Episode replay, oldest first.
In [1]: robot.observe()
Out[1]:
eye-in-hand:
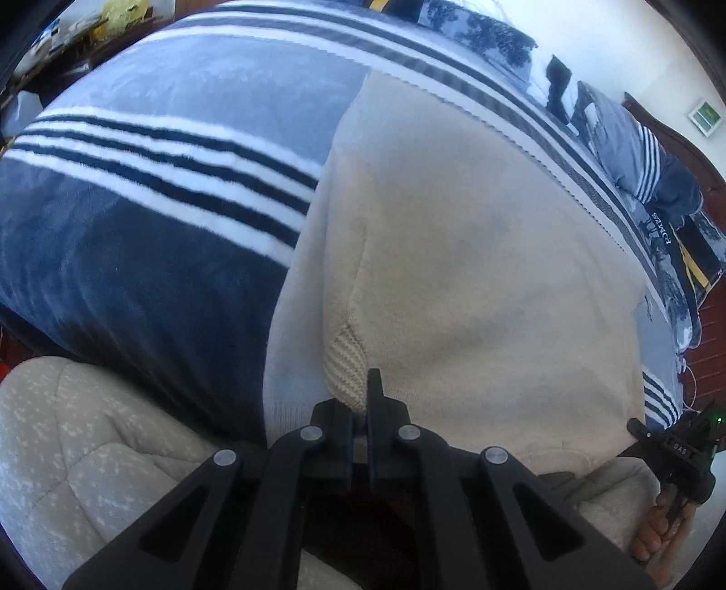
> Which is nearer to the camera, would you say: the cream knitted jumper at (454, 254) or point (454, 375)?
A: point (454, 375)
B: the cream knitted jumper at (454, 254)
A
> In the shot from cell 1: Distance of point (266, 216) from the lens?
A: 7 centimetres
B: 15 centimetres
B
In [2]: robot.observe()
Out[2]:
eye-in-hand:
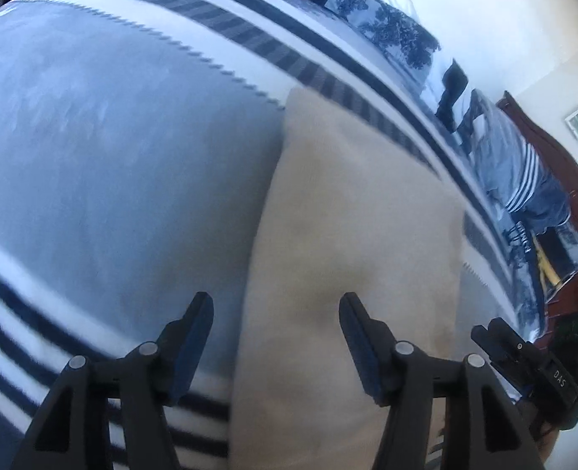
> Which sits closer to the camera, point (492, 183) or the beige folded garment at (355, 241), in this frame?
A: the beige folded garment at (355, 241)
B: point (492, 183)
A
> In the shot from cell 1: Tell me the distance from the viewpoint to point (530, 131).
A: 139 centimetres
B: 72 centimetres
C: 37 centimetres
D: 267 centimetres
C
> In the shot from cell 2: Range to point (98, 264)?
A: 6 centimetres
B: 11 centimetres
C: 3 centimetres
B
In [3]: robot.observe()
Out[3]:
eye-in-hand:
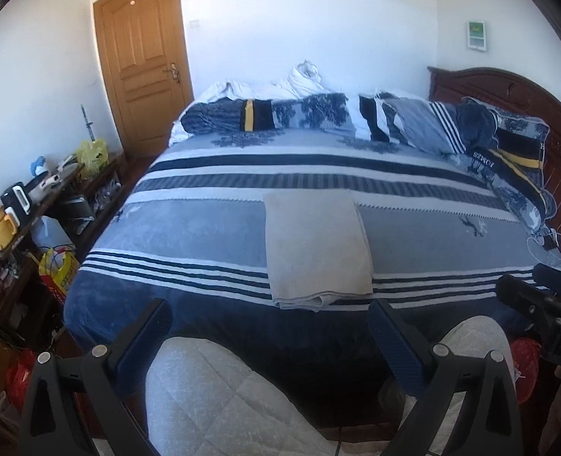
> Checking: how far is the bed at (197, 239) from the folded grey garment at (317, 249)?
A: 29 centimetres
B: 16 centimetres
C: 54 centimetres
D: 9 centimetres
A
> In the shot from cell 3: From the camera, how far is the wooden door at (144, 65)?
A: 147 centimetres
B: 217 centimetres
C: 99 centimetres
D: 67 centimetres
A
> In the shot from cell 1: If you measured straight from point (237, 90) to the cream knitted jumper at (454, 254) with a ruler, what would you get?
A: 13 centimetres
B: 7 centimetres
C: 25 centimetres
C
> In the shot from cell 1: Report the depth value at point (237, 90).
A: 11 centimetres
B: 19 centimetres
B
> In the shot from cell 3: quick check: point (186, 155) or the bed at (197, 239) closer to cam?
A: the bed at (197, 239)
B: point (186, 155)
A
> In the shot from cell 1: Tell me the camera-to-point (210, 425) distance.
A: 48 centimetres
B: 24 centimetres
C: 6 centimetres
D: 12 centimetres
D
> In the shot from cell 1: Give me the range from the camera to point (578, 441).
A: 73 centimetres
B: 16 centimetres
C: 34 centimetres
B
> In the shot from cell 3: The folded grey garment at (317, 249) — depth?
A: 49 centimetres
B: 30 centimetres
A
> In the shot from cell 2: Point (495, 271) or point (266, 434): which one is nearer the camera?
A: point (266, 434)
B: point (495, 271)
A
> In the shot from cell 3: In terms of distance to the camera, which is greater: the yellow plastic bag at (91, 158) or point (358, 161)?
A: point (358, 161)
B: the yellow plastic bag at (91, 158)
B
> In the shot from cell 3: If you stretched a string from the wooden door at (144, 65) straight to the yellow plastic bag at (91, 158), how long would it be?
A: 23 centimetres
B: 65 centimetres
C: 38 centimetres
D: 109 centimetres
D
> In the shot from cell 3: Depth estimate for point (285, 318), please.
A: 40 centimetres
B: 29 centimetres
A
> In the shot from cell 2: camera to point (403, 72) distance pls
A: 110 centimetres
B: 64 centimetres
B
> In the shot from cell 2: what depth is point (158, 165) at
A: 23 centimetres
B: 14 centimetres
B
